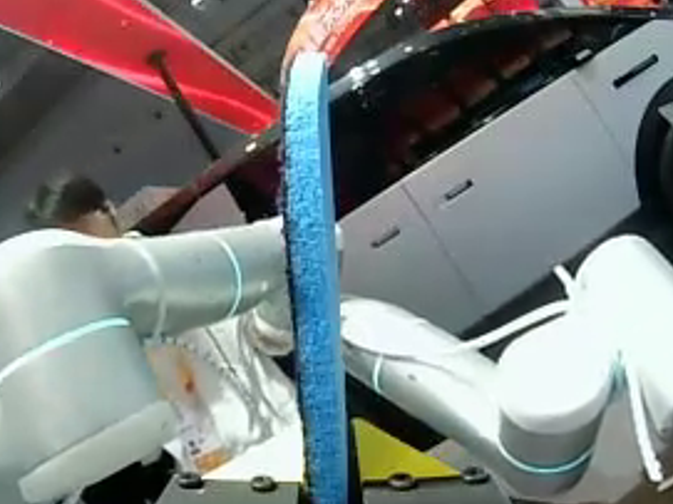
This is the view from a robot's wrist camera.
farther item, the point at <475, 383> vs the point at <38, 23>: The point at <38, 23>
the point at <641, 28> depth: 7.5 feet
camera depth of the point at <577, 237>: 8.1 feet
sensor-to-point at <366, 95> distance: 8.5 feet
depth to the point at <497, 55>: 8.1 feet
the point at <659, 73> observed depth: 7.6 feet
